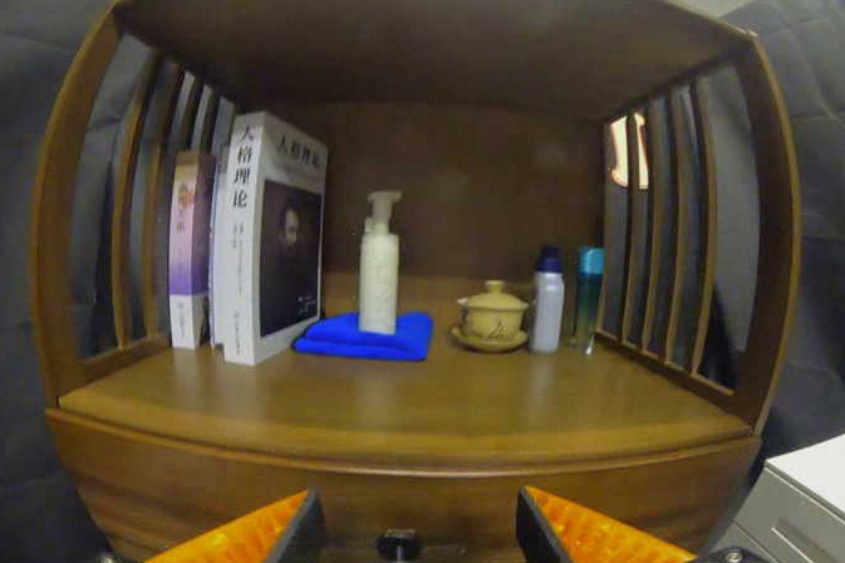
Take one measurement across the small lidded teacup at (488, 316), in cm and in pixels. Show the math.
Physical span ≈ 7.0 cm
Endpoints: (461, 316), (524, 316)
Apparent span = 524 − 461 = 63 px
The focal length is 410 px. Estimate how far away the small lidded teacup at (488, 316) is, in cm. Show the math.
Distance from the camera = focal length × physical span / apparent span = 410 × 7.0 / 63 = 45.6 cm
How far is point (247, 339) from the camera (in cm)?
35.7
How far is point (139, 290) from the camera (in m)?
0.34
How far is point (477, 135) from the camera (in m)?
0.52
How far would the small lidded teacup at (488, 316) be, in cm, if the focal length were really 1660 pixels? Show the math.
Distance from the camera = focal length × physical span / apparent span = 1660 × 7.0 / 63 = 184.4 cm
